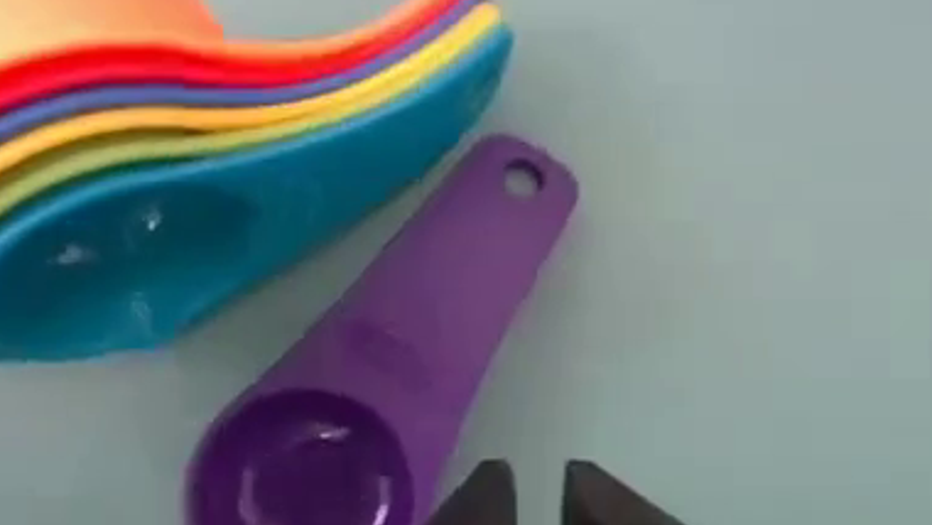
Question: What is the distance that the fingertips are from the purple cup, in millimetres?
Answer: The straight-line distance between the gripper tips and the purple cup is 91 mm.

